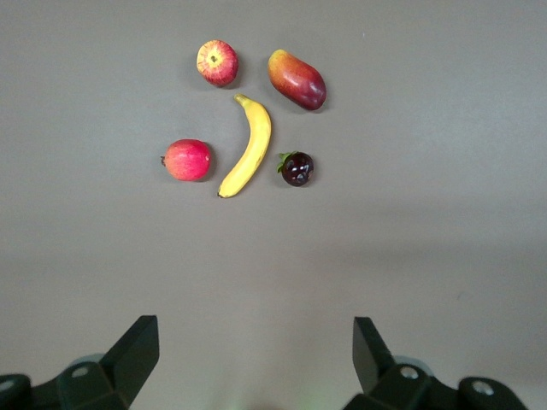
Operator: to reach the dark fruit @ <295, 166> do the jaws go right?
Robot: yes
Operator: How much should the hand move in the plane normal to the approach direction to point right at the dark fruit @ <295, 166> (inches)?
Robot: 1.7 in to the right; 3.9 in up
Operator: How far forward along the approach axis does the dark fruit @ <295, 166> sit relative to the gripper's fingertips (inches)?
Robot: approx. 16.7 in
